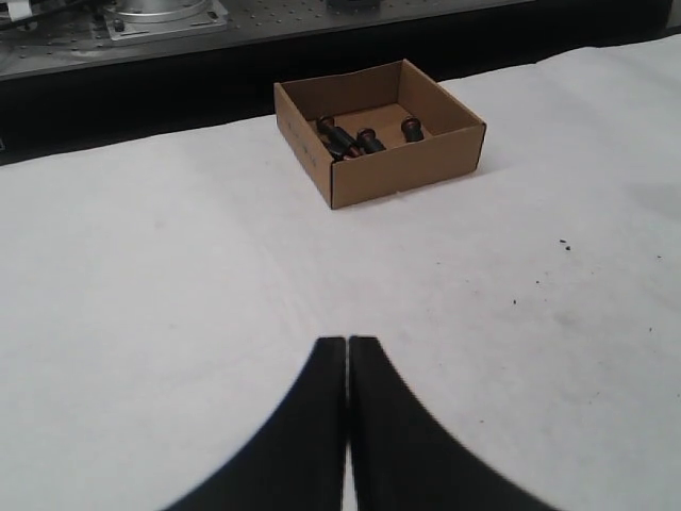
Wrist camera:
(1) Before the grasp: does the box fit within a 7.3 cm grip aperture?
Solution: no
